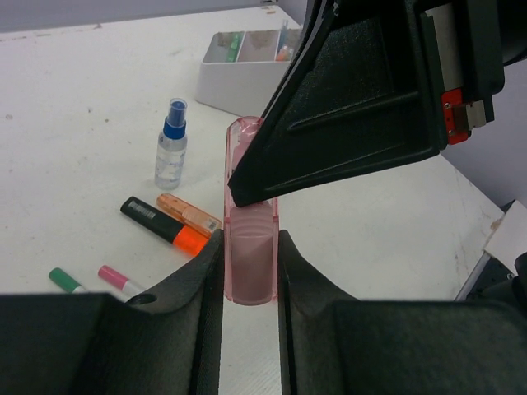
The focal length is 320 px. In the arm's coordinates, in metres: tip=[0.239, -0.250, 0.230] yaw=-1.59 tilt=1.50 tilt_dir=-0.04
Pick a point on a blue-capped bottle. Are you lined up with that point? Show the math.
Blue-capped bottle: pixel (170, 141)
Spot straight below the gripper: (250, 252)
Gap right in the picture: about -0.059 m
Gap up in the picture: about 0.188 m
Picture right, in the arm's axes = (cos(yaw), sin(yaw)) = (cos(-1.59), sin(-1.59)) = (-0.019, -1.000)
Picture up, in the arm's axes = (-sin(yaw), cos(yaw)) = (1.000, -0.019)
Move = gap right * picture right + gap up * picture up = -0.059 * (-0.019, -1.000) + 0.188 * (1.000, -0.019) = (0.189, 0.055) m
Goal = tip + move = (0.239, -0.250) + (0.189, 0.055) = (0.428, -0.195) m
Length of the move = sqrt(0.189^2 + 0.055^2) = 0.197 m
Lined up (within 0.02 m)? 0.197 >= 0.02, so no
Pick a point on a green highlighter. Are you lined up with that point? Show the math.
Green highlighter: pixel (58, 275)
Spot straight below the gripper: (250, 252)
Gap right in the picture: about -0.137 m
Gap up in the picture: about 0.060 m, ignoring height (the point only appears below the landing spot because of the viewpoint)
Picture right, in the arm's axes = (cos(yaw), sin(yaw)) = (cos(-1.59), sin(-1.59)) = (-0.019, -1.000)
Picture up, in the arm's axes = (-sin(yaw), cos(yaw)) = (1.000, -0.019)
Move = gap right * picture right + gap up * picture up = -0.137 * (-0.019, -1.000) + 0.060 * (1.000, -0.019) = (0.063, 0.136) m
Goal = tip + move = (0.239, -0.250) + (0.063, 0.136) = (0.302, -0.114) m
Length of the move = sqrt(0.063^2 + 0.136^2) = 0.150 m
Lined up (within 0.02 m)? 0.150 >= 0.02, so no
